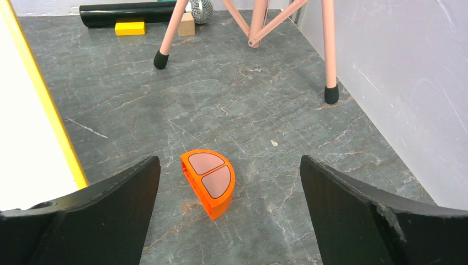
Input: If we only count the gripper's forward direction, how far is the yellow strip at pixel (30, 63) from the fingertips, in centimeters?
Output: 4.3 centimeters or so.
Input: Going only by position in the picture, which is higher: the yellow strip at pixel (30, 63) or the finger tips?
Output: The yellow strip at pixel (30, 63) is higher in the picture.
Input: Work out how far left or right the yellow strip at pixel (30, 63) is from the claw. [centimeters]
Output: About 12.2 centimeters left, I think.
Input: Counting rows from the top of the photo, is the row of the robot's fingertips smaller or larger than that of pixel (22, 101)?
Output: The row number is larger for the robot's fingertips.
